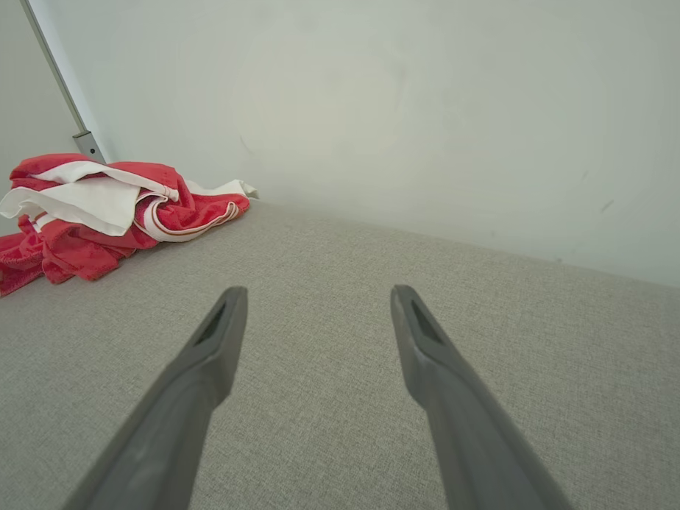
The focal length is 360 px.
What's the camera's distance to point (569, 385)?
22.3cm
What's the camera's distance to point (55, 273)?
36.9cm
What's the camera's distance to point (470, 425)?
6.8cm
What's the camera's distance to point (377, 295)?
30.3cm
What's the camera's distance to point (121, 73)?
73.5cm
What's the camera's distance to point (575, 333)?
25.8cm
